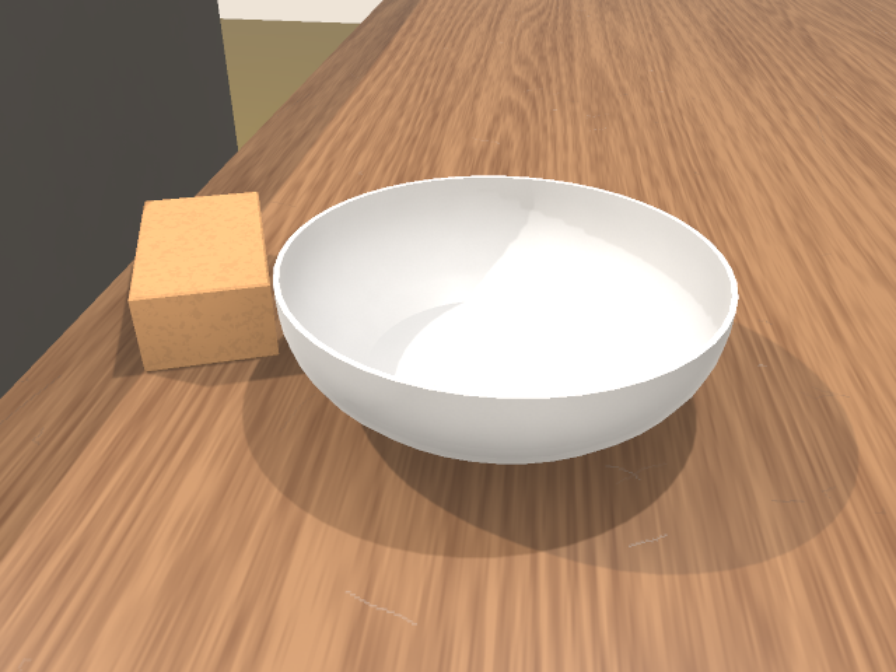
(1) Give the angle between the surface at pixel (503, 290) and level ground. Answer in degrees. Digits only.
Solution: 35
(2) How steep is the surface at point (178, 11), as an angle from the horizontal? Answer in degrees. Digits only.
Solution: 90
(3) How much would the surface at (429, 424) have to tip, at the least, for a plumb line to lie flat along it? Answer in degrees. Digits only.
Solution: 11
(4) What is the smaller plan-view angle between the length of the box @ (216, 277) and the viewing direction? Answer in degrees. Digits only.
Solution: 14
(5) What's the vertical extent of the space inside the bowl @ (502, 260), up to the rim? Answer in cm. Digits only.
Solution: 4.2
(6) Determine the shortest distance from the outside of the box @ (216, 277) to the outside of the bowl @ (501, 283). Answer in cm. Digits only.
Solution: 0.9
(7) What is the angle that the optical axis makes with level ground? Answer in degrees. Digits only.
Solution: 33
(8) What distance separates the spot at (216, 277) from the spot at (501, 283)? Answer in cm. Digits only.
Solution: 11.1
